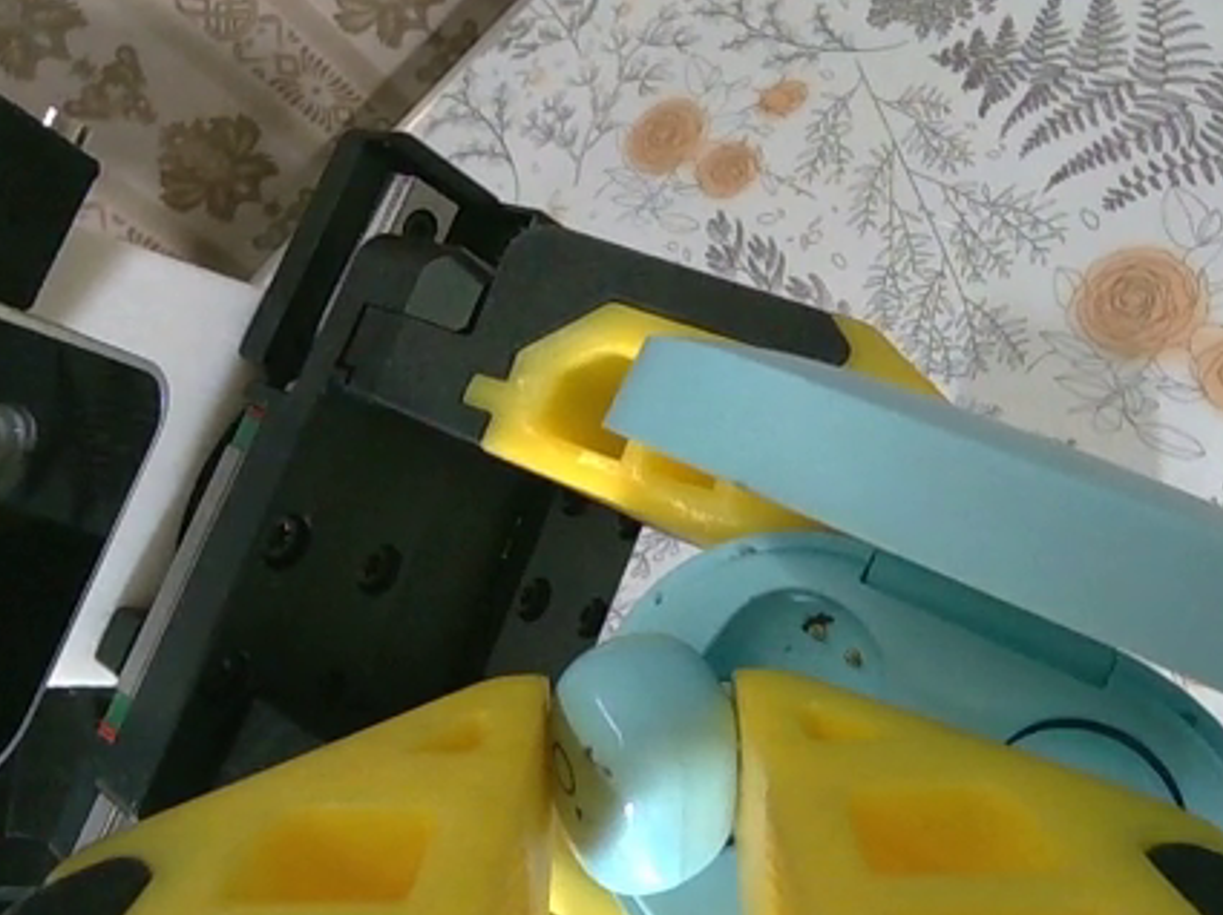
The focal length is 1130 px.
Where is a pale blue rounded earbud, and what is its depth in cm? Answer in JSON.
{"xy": [643, 772], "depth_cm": 8.1}
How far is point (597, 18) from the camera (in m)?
0.567
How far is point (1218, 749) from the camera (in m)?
0.085
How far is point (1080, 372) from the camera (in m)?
0.364
